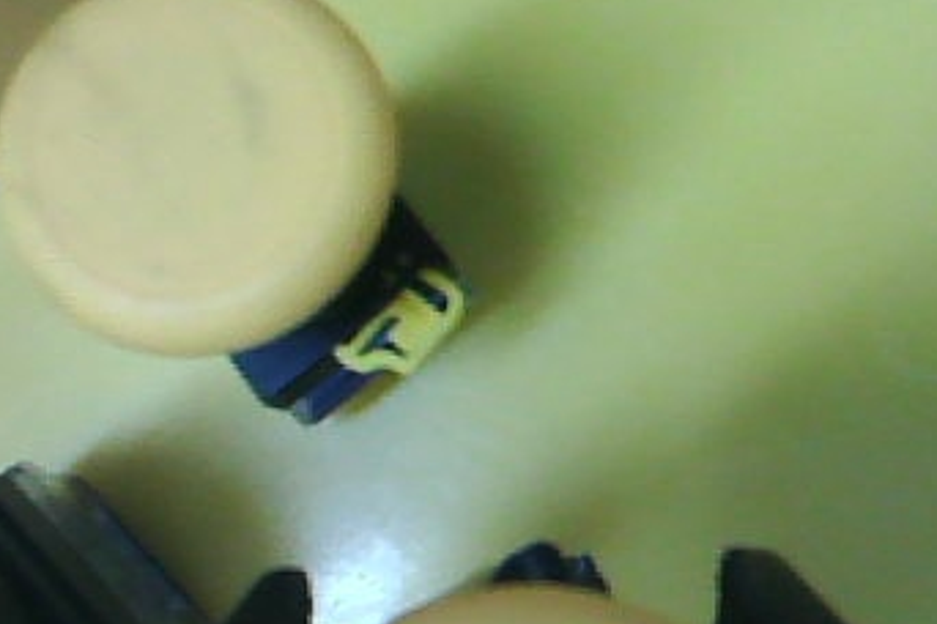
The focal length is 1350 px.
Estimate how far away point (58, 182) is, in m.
0.127
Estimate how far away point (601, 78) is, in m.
0.202
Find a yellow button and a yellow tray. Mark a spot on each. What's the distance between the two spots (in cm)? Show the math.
Yellow button: pixel (195, 146), depth ≈ 12.7 cm
Yellow tray: pixel (889, 56), depth ≈ 20.0 cm
Offset in the image plane ≈ 8.8 cm
Depth offset = 20.0 - 12.7 = 7.3 cm
Distance = √(offset in the image plane² + depth offset²) = √(8.8² + 7.3²) = 11.4 cm
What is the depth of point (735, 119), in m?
0.200
